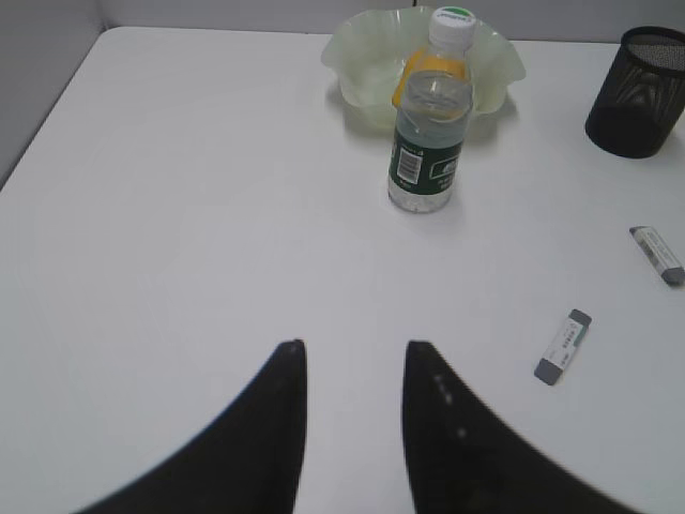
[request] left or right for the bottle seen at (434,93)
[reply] right
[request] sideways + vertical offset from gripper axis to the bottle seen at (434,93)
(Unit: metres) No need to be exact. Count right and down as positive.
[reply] 0.06, -0.04
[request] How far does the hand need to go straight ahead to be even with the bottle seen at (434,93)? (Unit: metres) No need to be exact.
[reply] 0.31
